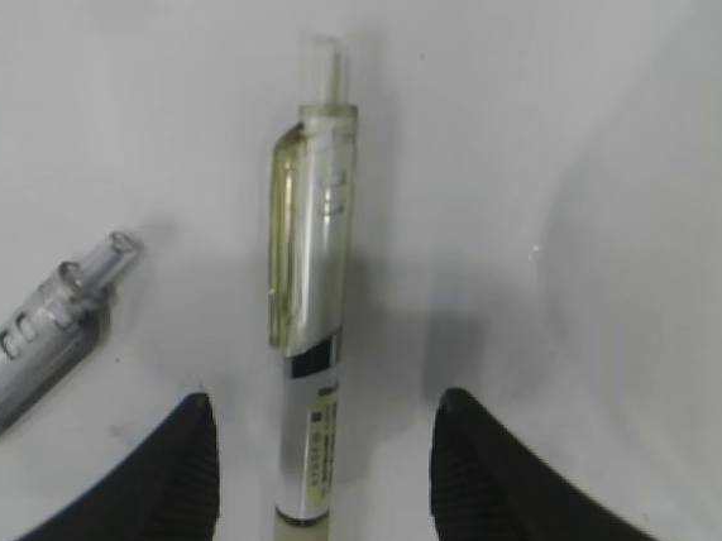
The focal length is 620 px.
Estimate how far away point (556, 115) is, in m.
0.119
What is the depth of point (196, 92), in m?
0.116
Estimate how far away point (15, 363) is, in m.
0.119
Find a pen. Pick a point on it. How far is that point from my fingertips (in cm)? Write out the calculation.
Where the fingertips would meet: pixel (322, 409), depth ≈ 12.1 cm
Pen: pixel (314, 157), depth ≈ 11.5 cm
Ahead = object depth − fingertip depth = 11.5 − 12.1 = -0.6 cm
Right of the fingertips ≈ -0.1 cm
Down from the fingertips ≈ -4.8 cm
Total distance = √(ahead² + right² + down²) = √((-0.6)² + (-0.1)² + (-4.8)²) = 4.8 cm
